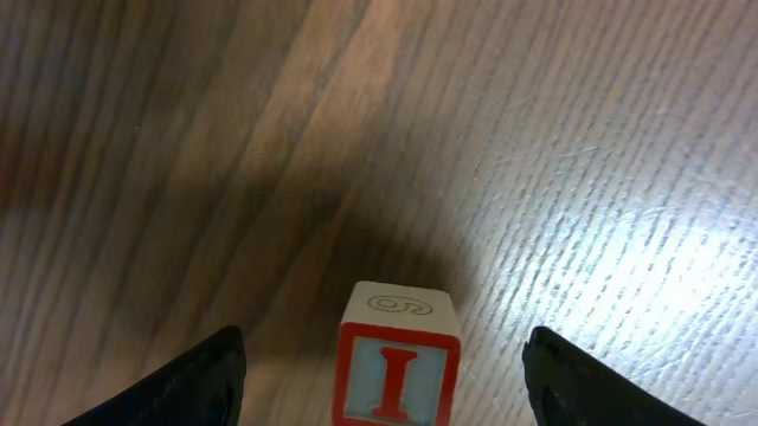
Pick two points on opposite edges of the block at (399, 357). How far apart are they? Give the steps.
Actual size ≈ 2.9 cm
Edge pixels: (337, 352), (457, 362)
Size in the image = √((457 − 337)² + (362 − 352)²) = 120 px
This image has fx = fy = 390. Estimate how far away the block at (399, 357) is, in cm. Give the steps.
Distance = focal length × actual size / size in the image = 390 × 2.9 / 120 = 9.4 cm
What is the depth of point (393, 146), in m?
0.116
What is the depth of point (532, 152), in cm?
11.4
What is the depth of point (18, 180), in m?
0.125
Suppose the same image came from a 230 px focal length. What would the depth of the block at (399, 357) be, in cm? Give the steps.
Distance = focal length × actual size / size in the image = 230 × 2.9 / 120 = 5.6 cm
